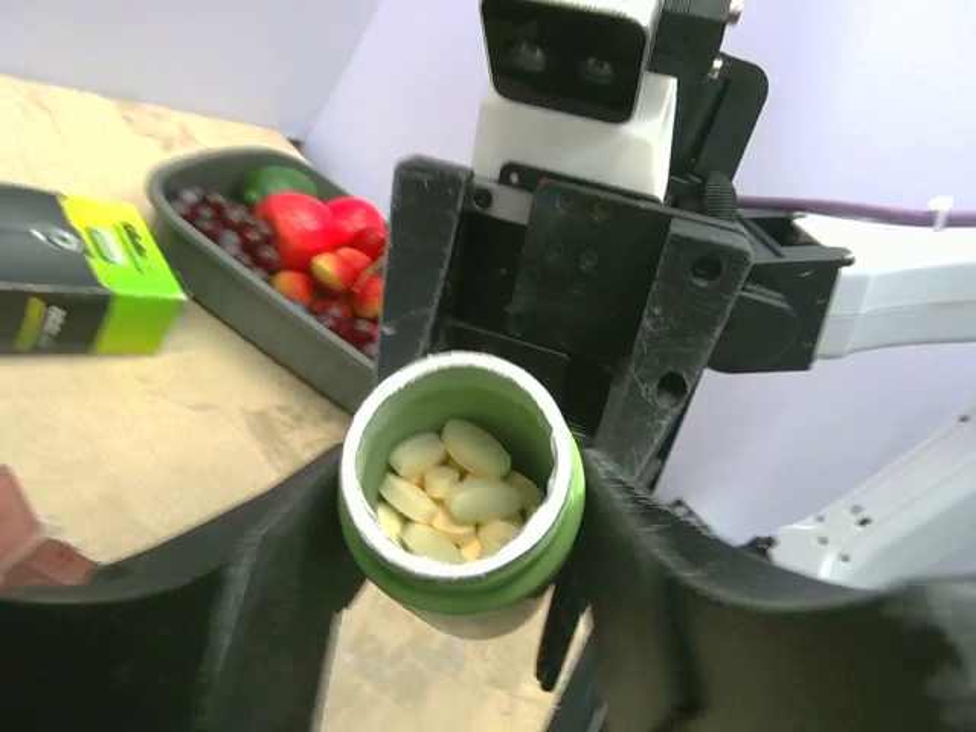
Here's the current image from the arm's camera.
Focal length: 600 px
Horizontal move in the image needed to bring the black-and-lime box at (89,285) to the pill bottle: right.
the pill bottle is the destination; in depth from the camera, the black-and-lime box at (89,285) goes closer
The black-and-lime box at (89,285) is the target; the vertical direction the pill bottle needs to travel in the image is up.
